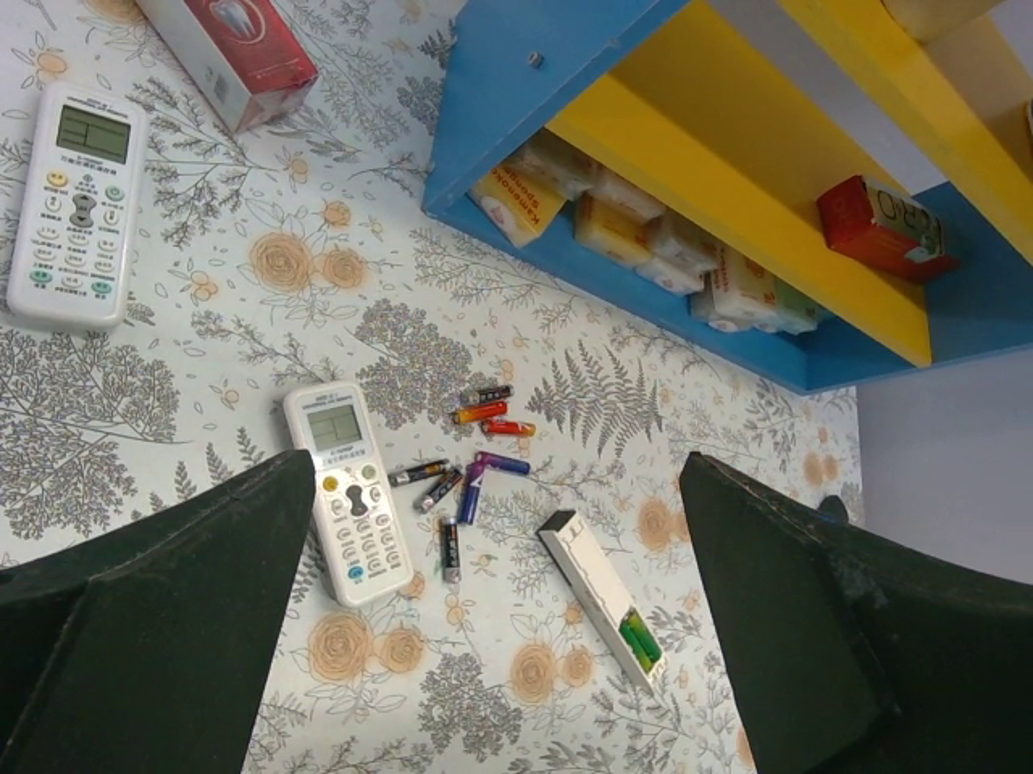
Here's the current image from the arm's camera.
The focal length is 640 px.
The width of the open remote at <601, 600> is 34 millimetres.
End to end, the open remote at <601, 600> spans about 151 millimetres.
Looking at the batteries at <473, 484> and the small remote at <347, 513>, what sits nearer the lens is the small remote.
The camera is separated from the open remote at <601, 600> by 464 millimetres.
